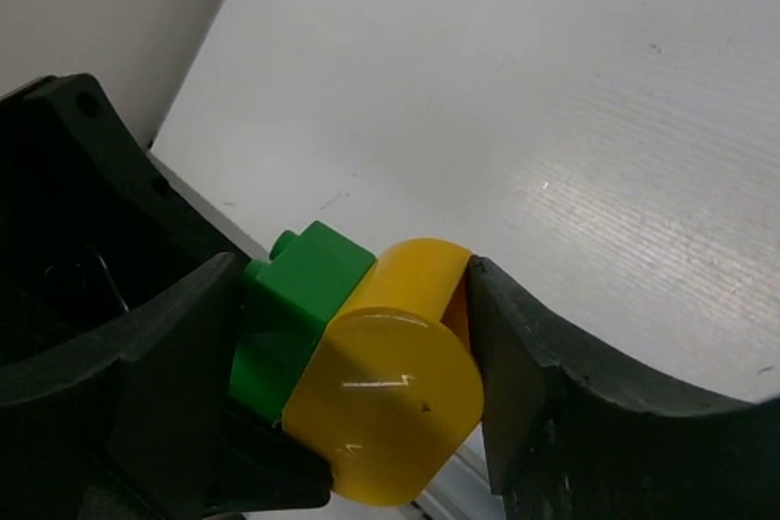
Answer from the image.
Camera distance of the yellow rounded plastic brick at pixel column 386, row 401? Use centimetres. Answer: 13.3 cm
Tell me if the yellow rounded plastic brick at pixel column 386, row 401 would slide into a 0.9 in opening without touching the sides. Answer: no
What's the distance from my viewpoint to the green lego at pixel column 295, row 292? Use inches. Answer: 5.5 in
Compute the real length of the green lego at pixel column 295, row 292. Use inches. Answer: 1.9 in
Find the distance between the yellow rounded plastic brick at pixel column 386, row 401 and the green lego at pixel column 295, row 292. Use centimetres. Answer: 3.1 cm
